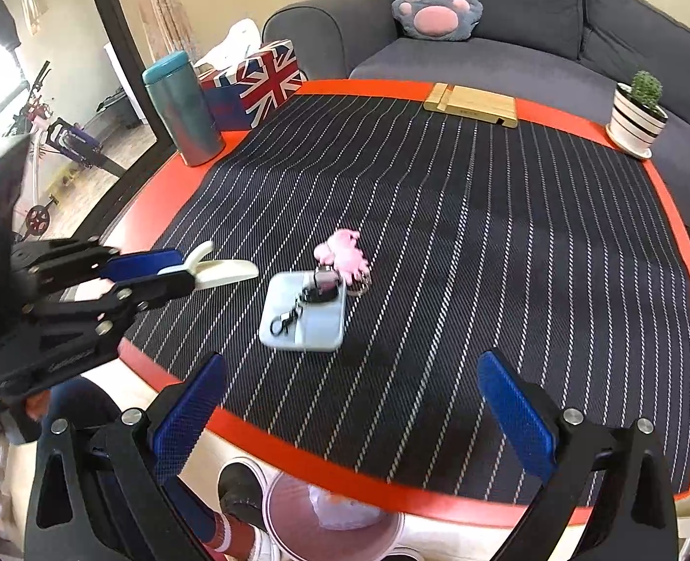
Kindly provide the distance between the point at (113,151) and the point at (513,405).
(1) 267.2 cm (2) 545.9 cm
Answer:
(1)
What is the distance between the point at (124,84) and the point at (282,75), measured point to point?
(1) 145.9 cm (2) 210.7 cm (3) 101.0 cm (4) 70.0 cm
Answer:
(2)
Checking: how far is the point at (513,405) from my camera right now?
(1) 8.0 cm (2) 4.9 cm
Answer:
(1)
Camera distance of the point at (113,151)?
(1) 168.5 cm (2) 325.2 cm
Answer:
(1)
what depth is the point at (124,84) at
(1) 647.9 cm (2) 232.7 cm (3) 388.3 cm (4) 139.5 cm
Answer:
(4)
